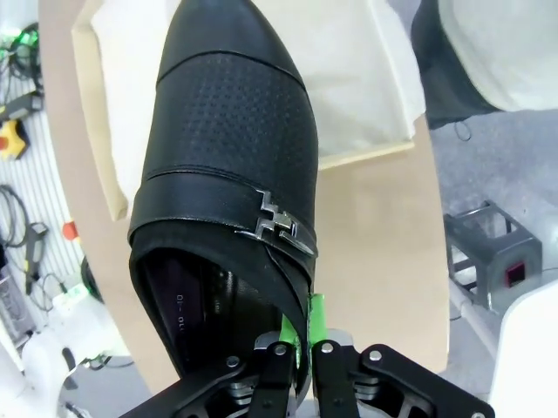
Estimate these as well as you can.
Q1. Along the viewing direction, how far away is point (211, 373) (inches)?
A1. ~3.6 in

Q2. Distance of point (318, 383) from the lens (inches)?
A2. ~3.2 in

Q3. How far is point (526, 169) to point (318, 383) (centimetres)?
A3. ~158.1 cm

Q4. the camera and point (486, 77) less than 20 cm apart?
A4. No

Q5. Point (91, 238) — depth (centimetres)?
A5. ~49.7 cm

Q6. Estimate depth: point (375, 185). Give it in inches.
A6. ~16.1 in

